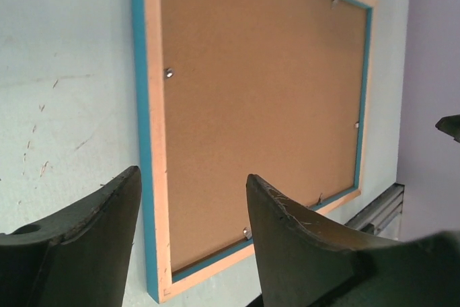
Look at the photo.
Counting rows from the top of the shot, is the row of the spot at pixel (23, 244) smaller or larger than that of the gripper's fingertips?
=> larger
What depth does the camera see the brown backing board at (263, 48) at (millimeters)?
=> about 322 mm
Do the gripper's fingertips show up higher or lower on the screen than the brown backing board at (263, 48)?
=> lower
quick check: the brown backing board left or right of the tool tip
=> right
